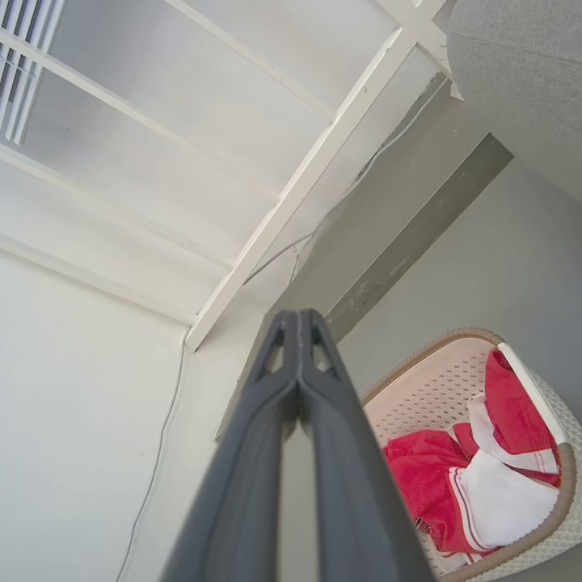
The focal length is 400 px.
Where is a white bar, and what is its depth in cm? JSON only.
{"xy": [401, 41], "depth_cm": 67.7}
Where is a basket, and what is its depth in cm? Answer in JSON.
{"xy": [415, 401], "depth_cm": 52.0}
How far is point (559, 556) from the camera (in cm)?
38.6
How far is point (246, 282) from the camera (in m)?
1.028
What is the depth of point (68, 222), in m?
0.931
